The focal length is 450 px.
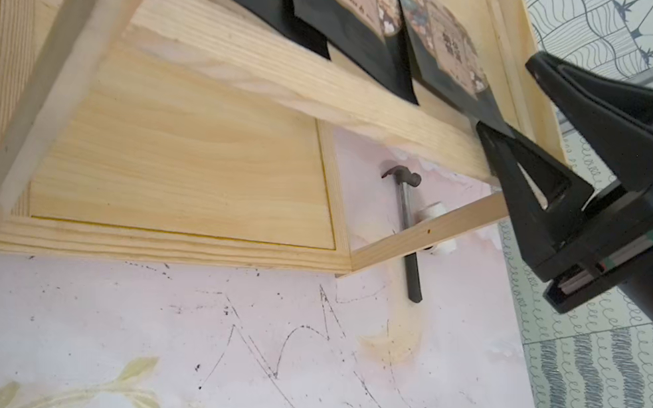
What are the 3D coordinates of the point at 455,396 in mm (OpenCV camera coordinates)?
(159, 223, 531)

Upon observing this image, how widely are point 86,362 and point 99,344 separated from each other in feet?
0.04

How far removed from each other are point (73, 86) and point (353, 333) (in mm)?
359

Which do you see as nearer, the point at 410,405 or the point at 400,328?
the point at 410,405

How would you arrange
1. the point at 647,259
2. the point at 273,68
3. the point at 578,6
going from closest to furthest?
the point at 273,68
the point at 647,259
the point at 578,6

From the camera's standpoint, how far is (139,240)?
296 millimetres

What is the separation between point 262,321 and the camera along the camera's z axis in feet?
1.21

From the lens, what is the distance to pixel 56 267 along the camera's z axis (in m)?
0.28

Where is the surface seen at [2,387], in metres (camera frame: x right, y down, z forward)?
(-0.177, 0.095, 0.236)

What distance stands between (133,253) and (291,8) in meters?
0.19

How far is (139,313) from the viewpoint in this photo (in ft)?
0.99

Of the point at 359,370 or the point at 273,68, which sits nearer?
the point at 273,68

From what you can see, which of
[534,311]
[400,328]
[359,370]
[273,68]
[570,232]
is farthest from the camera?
[534,311]

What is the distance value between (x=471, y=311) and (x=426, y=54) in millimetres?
473

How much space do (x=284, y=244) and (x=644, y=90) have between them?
0.27m

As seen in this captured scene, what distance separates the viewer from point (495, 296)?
2.267ft

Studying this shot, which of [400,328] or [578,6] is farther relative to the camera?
[578,6]

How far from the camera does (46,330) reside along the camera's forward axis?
260 millimetres

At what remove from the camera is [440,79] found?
0.24 meters

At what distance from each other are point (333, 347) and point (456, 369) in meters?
0.22

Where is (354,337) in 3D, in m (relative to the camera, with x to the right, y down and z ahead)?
(0.028, 0.127, 0.442)

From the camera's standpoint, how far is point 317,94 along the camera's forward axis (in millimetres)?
161

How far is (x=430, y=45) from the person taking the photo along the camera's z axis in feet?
0.81
